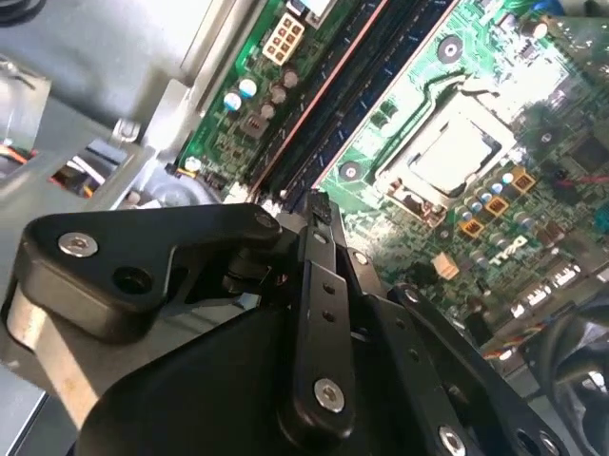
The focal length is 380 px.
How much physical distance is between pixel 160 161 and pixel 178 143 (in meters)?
0.016

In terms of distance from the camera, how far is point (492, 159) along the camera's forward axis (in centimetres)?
20.2

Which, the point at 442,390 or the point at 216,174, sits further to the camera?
the point at 216,174

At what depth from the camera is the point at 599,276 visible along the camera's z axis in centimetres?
21.4

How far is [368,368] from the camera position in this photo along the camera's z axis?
81 millimetres

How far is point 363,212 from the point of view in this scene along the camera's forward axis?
0.731 feet

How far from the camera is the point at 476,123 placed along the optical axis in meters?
0.191

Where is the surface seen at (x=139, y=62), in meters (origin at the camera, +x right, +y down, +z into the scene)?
(-0.082, -0.083, 0.187)

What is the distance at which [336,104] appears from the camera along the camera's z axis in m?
0.177

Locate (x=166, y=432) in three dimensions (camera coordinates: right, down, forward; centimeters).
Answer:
(-1.9, 2.9, 5.2)

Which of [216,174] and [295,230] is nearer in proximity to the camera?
[295,230]

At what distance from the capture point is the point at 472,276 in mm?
255

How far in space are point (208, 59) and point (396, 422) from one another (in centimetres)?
17.7

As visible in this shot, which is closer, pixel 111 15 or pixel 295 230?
pixel 295 230

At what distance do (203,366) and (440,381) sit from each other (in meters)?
0.047

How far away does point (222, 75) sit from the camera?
0.185m

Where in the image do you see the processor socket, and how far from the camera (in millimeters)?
(447, 157), 200 millimeters

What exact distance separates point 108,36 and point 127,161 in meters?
0.061
